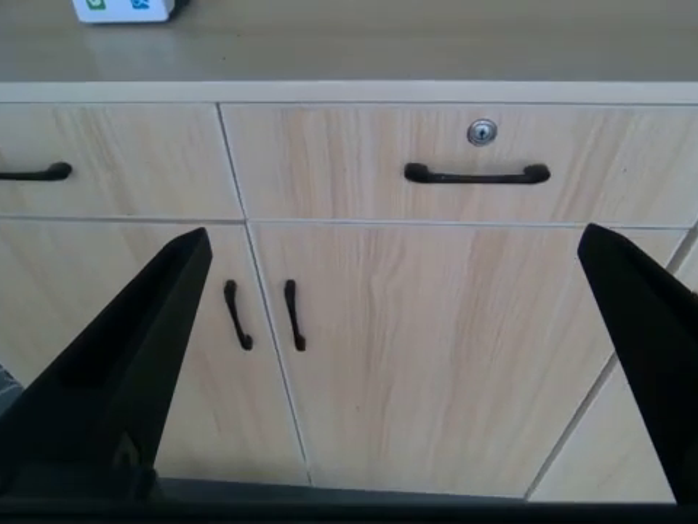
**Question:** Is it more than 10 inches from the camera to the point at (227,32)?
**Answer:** yes

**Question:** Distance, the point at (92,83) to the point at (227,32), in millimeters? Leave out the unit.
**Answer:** 145

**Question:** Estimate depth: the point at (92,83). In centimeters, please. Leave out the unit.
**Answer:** 41.7

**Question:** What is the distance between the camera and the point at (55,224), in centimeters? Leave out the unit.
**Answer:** 54.2

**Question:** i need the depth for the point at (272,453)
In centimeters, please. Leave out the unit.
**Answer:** 107.1

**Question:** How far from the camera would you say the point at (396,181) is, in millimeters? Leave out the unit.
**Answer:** 470

